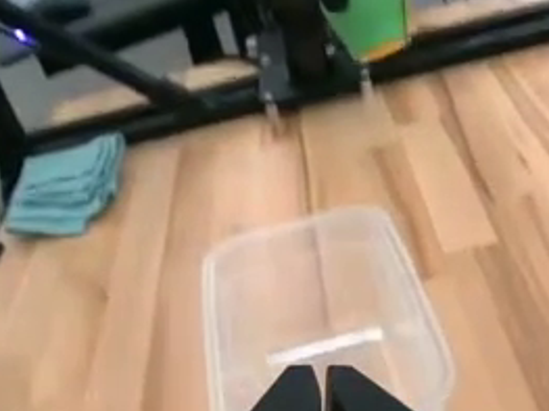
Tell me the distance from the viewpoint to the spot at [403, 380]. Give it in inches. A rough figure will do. Depth: 17 in.
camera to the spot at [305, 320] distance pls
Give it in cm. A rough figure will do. That's 49 cm.
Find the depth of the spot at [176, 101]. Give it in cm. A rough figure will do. The depth is 78 cm.
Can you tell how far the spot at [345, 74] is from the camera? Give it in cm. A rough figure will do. About 76 cm.
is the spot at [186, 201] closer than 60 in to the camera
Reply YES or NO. YES
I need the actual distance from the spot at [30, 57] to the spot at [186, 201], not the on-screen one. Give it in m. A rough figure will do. Somewhere around 0.50 m.
